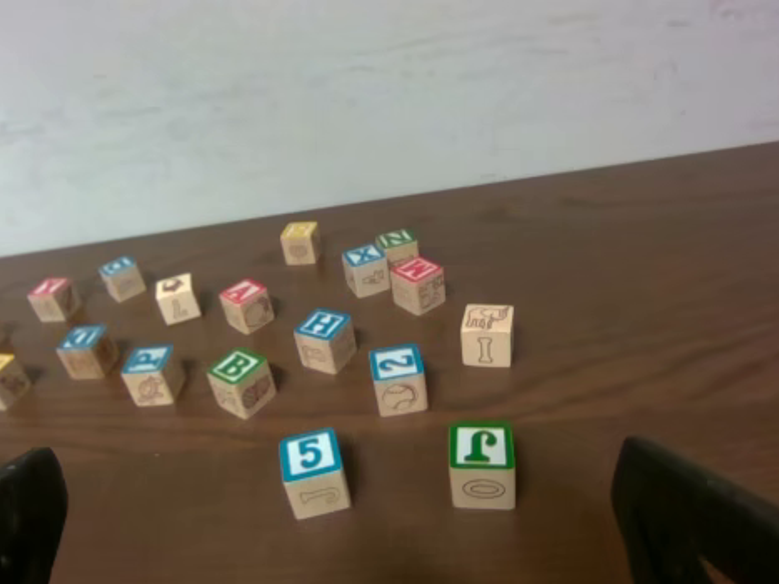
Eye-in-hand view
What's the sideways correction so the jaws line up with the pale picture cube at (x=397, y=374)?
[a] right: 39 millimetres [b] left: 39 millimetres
[a] right: 39 millimetres
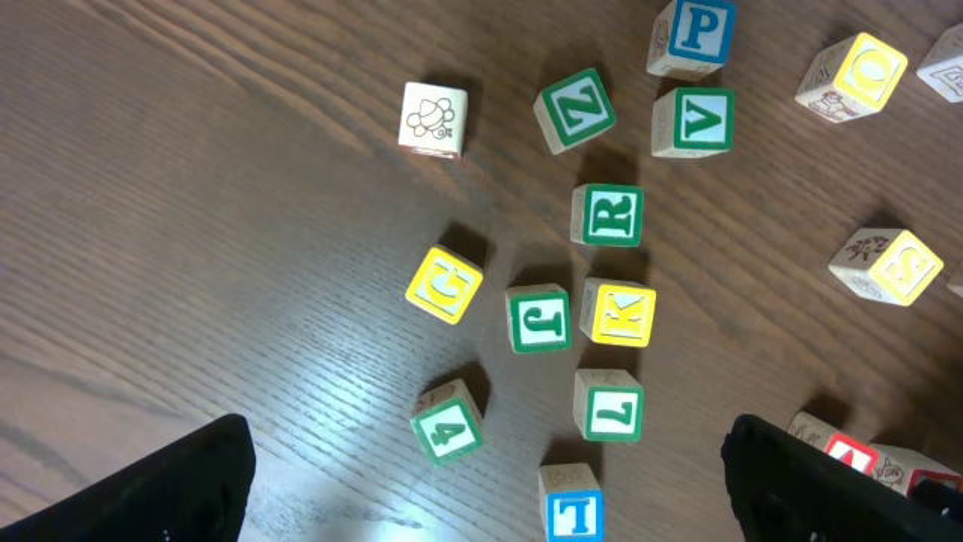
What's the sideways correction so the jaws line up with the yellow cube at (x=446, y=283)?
Left: 19 millimetres
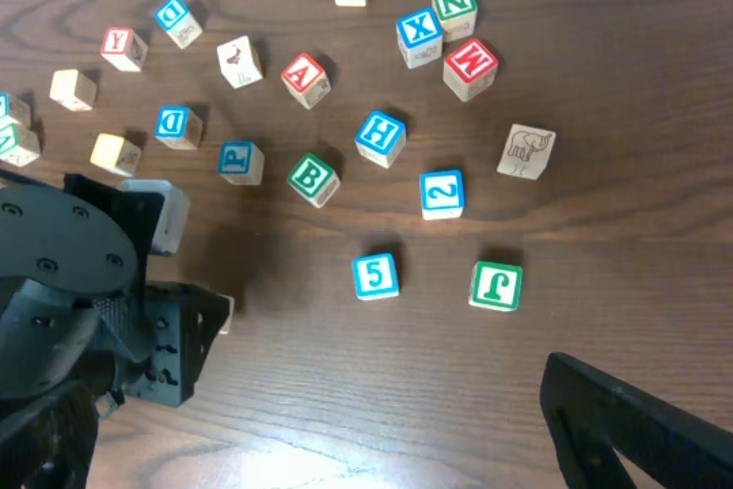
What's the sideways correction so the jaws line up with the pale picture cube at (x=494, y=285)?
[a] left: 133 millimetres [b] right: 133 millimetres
[b] right: 133 millimetres
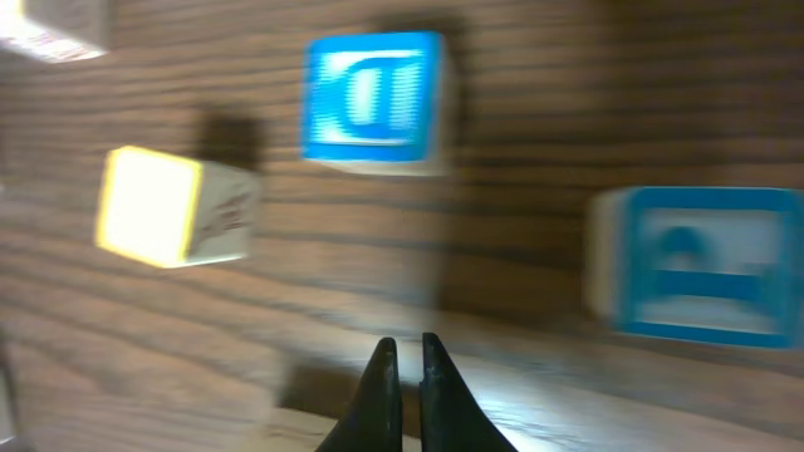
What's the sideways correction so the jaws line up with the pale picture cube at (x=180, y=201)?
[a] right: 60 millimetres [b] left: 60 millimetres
[b] left: 60 millimetres
